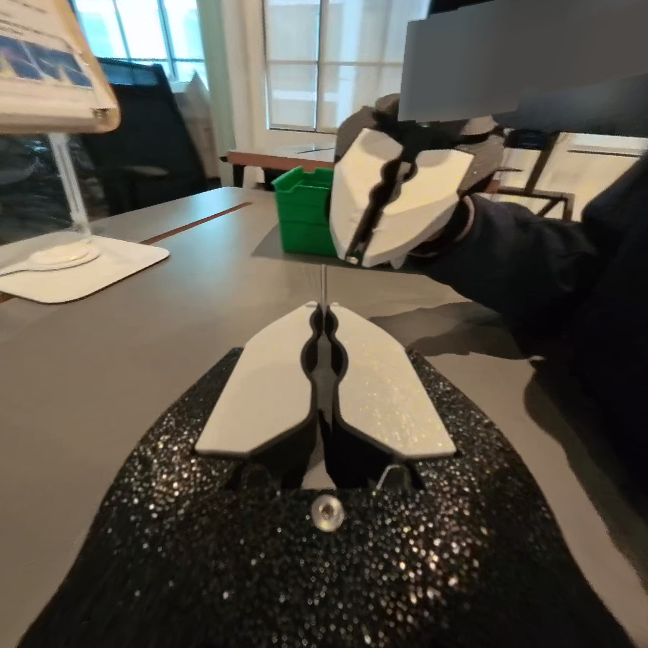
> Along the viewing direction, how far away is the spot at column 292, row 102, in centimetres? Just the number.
370.3
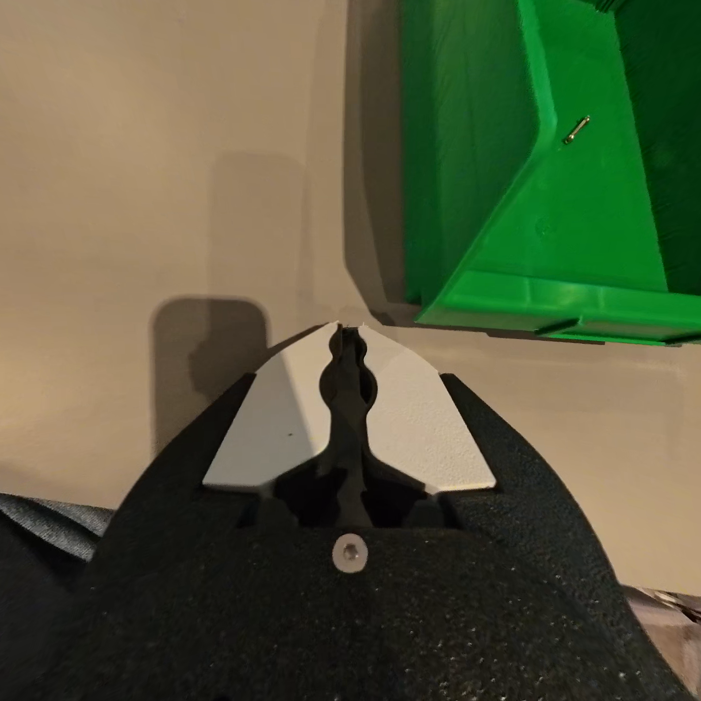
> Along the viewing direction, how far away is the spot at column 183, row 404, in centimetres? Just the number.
12.8
